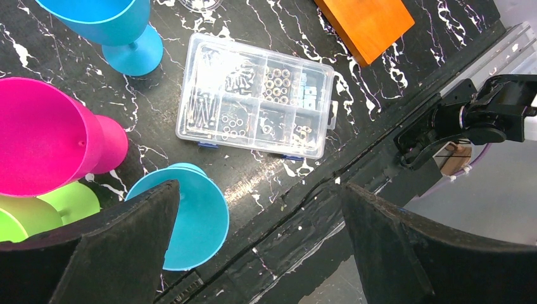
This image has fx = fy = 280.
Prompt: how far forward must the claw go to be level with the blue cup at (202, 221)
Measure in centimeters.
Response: 3.6 centimeters.

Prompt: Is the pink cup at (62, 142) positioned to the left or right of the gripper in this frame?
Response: Left.

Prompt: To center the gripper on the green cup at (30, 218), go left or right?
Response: Left.

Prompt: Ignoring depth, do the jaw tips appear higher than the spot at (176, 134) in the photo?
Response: No.

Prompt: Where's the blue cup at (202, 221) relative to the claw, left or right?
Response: Left.

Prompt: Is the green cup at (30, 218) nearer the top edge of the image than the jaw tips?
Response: No.

